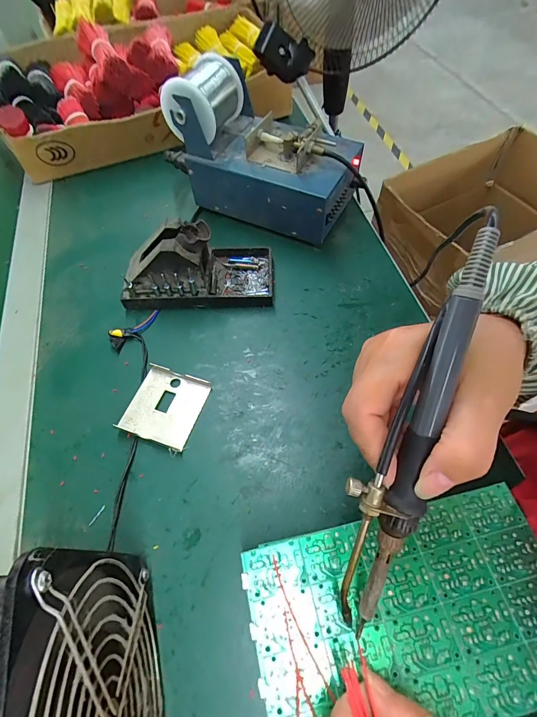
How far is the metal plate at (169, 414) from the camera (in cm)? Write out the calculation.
Edge pixels: (179, 373), (147, 440)
Actual size ≈ 6.8 cm
Size in pixels = sqrt((179 - 147)^2 + (440 - 373)^2) = 74 px
Focal length ≈ 350 px
Distance from the camera = focal length * actual size / size in pixels = 350 * 6.8 / 74 = 32.2 cm
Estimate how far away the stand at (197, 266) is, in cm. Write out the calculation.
Edge pixels: (127, 268), (273, 264)
Actual size ≈ 15.6 cm
Size in pixels = sqrt((273 - 127)^2 + (268 - 264)^2) = 146 px
Distance from the camera = focal length * actual size / size in pixels = 350 * 15.6 / 146 = 37.4 cm
